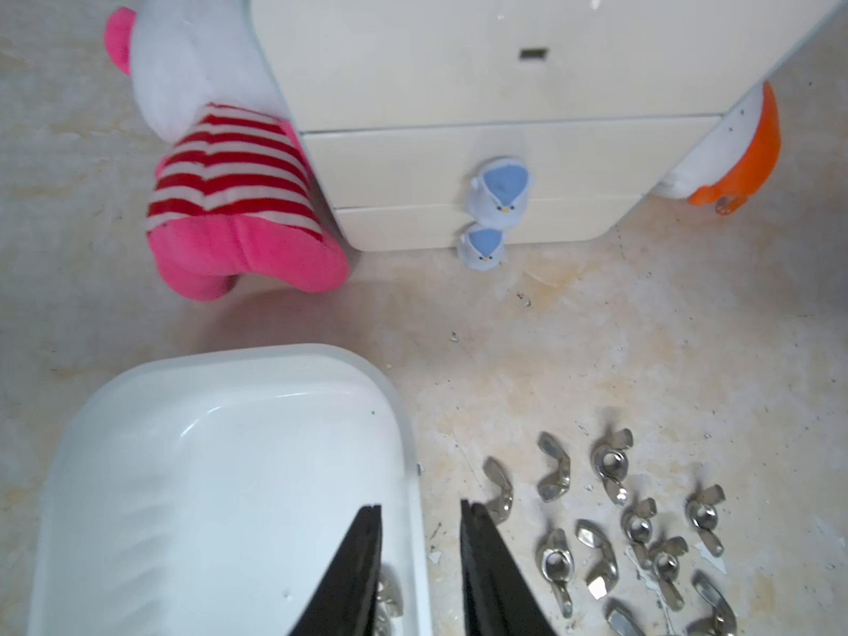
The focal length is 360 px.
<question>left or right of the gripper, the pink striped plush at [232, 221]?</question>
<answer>Left</answer>
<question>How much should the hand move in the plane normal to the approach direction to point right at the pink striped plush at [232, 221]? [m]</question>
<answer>Left: 0.096 metres, up: 0.049 metres</answer>
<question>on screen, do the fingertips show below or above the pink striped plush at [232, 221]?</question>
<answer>Below</answer>
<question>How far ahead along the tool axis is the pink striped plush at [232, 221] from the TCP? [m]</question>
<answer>0.114 metres</answer>
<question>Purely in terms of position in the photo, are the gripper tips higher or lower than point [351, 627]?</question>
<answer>Higher</answer>
